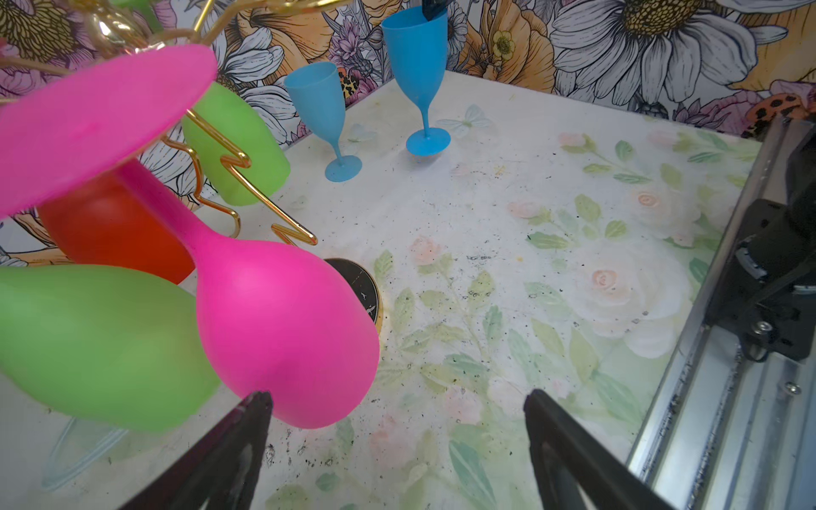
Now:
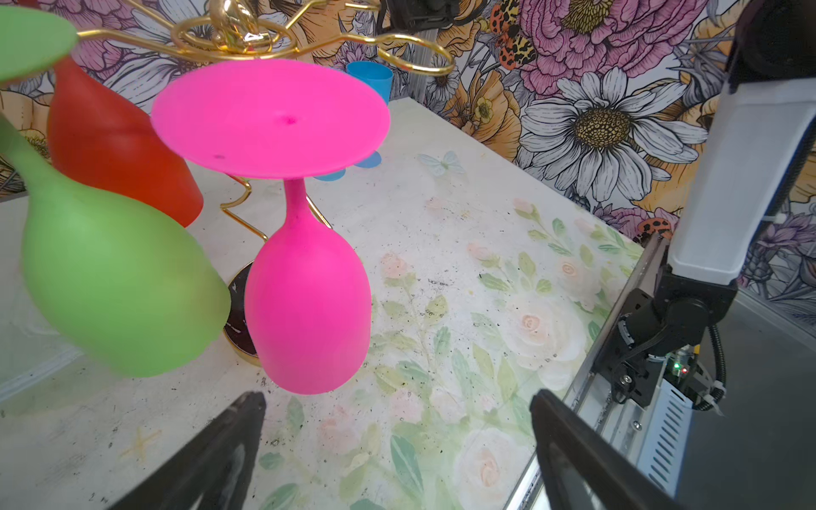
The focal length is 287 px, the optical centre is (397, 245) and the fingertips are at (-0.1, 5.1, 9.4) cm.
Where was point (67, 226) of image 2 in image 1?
[11, 315]
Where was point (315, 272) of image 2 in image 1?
[244, 296]
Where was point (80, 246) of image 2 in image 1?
[29, 330]
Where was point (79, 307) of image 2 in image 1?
[59, 385]
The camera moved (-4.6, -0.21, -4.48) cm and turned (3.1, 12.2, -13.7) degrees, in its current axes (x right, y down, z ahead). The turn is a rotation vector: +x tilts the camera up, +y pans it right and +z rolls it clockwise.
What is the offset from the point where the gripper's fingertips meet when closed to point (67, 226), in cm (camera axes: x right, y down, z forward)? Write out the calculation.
Same point in image 1: (11, 315)
Lens distortion: small
With the camera's turn undone = (11, 315) rotated by (-3.1, -12.2, 13.7) degrees = (-252, 220)
Parallax in x = -252 - 67 = -319 px
Pixels from centre = -252 - 397 = -649 px
Depth = (focal length * move right - pixels from centre * move ahead) / parallax = (287 * (-4.6) - (-649) * (-4.48)) / (-319) = (-1320.2 - 2907.52) / (-319) = -4227.72 / (-319) = 13.3 cm
Right of the camera = (x - centre x) * depth / focal length = (67 - 397) * 13.3 / 287 = -15.3 cm
Down from the camera = (y - centre y) * depth / focal length = (226 - 245) * 13.3 / 287 = -0.9 cm
From the fingertips = (right, down, depth) - fingertips = (-15.3, -0.9, 13.3) - (-0.1, 5.1, 9.4) = (-15.2, -6.0, 3.9) cm
Between the fingers? no
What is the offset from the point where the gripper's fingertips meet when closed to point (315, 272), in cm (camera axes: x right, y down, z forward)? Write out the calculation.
Same point in image 1: (244, 296)
Lens distortion: small
With the camera's turn undone = (244, 296) rotated by (-3.1, -12.2, 13.7) degrees = (141, 269)
Parallax in x = 141 - 315 = -174 px
Pixels from centre = 141 - 397 = -256 px
Depth = (focal length * move right - pixels from centre * move ahead) / parallax = (287 * (-4.6) - (-256) * (-4.48)) / (-174) = (-1320.2 - 1146.88) / (-174) = -2467.08 / (-174) = 14.2 cm
Right of the camera = (x - centre x) * depth / focal length = (315 - 397) * 14.2 / 287 = -4.1 cm
Down from the camera = (y - centre y) * depth / focal length = (272 - 245) * 14.2 / 287 = 1.3 cm
From the fingertips = (right, down, depth) - fingertips = (-4.1, 1.3, 14.2) - (-0.1, 5.1, 9.4) = (-4.0, -3.8, 4.8) cm
Between the fingers? no
